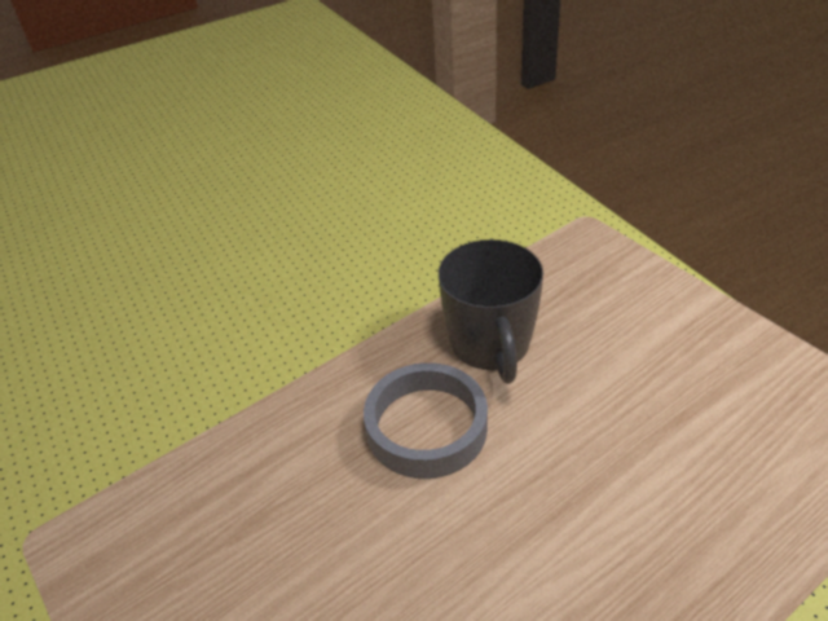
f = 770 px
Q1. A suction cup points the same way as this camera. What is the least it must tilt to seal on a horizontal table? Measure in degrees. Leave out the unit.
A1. 47

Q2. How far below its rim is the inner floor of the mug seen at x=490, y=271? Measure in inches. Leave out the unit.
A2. 2.8

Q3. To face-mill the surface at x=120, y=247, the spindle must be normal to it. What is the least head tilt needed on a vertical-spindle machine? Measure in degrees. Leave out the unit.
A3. 0

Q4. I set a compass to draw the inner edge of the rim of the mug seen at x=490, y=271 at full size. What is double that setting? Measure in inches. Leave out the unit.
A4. 3.2

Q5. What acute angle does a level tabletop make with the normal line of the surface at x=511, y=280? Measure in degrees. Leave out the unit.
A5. 6

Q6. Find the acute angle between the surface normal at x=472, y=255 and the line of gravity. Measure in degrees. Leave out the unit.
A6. 87

